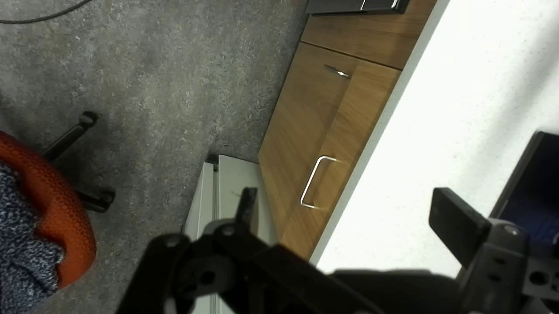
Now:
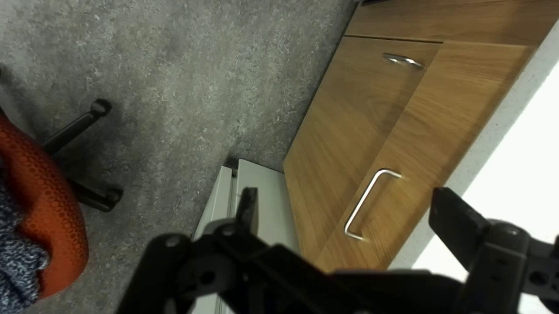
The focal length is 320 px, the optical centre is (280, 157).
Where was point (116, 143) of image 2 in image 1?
[105, 149]
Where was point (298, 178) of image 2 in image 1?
[270, 167]
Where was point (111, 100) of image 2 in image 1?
[96, 112]
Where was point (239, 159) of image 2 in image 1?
[218, 155]
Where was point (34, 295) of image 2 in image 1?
[54, 285]
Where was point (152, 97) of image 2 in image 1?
[135, 106]
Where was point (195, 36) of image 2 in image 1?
[169, 49]
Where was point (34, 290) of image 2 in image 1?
[54, 281]
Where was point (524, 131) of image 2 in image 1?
[396, 126]
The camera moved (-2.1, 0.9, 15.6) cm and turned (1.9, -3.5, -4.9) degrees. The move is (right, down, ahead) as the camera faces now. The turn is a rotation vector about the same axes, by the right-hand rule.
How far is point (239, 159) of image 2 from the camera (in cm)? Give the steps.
Same point in image 1: (218, 155)
Lens distortion: small
Corrected for the turn = (218, 155) rotated by (-1.9, 3.5, 4.9) degrees = (238, 161)
Parallax in y = 161 - 159 = 2 px, too small to triangulate
Estimated depth: about 119.2 cm
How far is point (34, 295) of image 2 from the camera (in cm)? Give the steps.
Same point in image 1: (54, 285)
Lens distortion: small
Corrected for the turn = (54, 285) rotated by (-1.9, 3.5, 4.9) degrees = (69, 273)
Parallax in x = 69 - 34 = 35 px
Pixels from centre = 69 - 280 = -211 px
Depth = (focal length * move right - pixels from centre * move ahead) / parallax = (320 * (-2.1) - (-211) * 15.6) / 35 = (-672 - (-3291.6)) / 35 = 2619.6 / 35 = 74.8 cm
